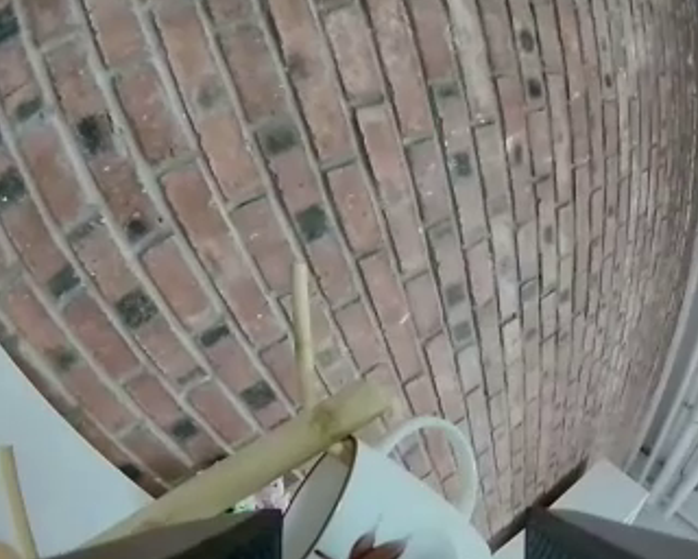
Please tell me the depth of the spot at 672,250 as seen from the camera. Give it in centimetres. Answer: 85.3
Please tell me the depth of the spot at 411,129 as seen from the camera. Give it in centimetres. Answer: 43.4
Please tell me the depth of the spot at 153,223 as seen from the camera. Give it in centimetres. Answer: 35.8
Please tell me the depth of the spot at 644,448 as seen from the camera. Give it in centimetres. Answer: 151.9
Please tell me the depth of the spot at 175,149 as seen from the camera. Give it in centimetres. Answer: 34.9
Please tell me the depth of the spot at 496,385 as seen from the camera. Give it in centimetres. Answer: 65.3
